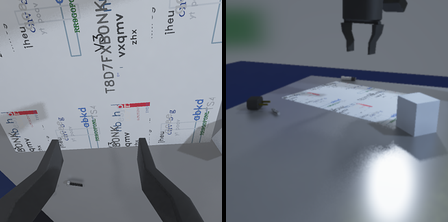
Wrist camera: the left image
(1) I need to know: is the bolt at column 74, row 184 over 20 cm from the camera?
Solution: Yes.
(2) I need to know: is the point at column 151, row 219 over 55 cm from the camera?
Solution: No.
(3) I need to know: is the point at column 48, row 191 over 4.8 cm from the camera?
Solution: Yes.
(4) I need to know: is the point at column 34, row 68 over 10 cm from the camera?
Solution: Yes.
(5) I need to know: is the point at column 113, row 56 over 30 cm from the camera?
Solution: No.
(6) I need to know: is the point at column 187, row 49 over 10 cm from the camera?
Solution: Yes.
